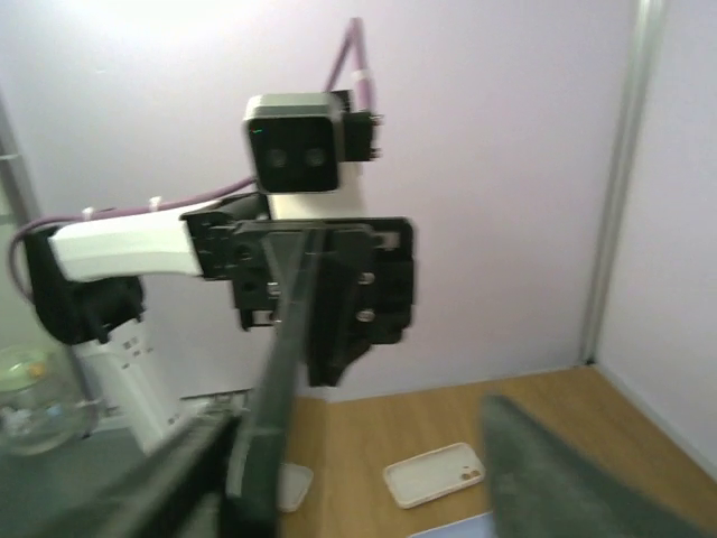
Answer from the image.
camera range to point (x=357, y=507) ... 63.7 centimetres
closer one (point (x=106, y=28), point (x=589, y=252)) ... point (x=106, y=28)
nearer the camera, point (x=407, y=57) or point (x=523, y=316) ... point (x=407, y=57)
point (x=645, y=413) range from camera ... 77.9 centimetres
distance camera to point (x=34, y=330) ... 76.2 centimetres
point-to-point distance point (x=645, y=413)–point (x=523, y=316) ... 26.9 centimetres
